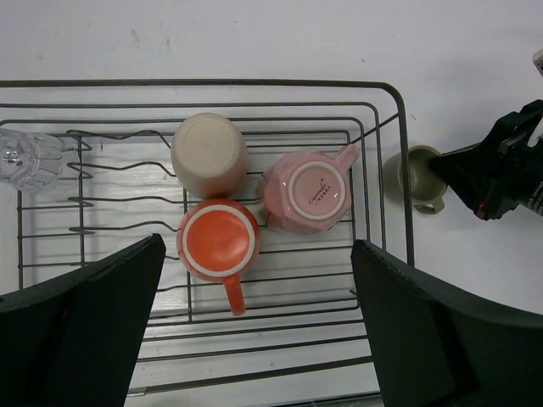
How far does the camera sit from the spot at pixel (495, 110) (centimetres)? 44.5 centimetres
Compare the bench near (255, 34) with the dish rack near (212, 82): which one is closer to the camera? the dish rack
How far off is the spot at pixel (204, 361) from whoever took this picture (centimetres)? 38.2 centimetres
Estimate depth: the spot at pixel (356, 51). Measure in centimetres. 42.4 centimetres
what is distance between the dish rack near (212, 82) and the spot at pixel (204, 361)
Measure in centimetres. 30.4 centimetres
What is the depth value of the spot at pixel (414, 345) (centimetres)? 8.7 centimetres
